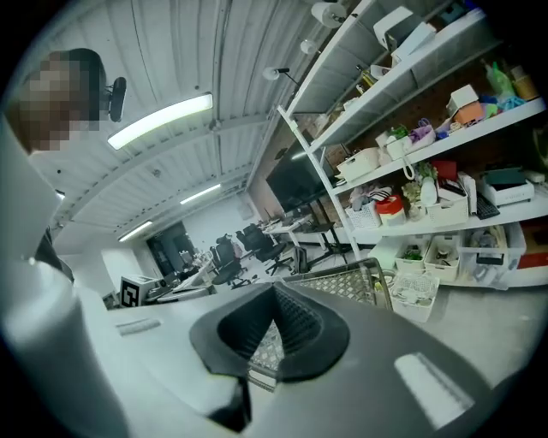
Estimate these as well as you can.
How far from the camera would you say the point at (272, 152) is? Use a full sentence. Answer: In camera coordinates, the point at (272, 152) has a depth of 268.8 centimeters.
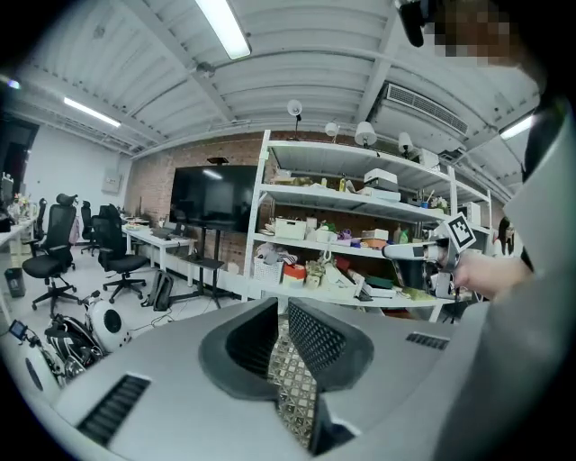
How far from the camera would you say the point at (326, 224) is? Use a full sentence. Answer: In camera coordinates, the point at (326, 224) has a depth of 120.7 centimeters.
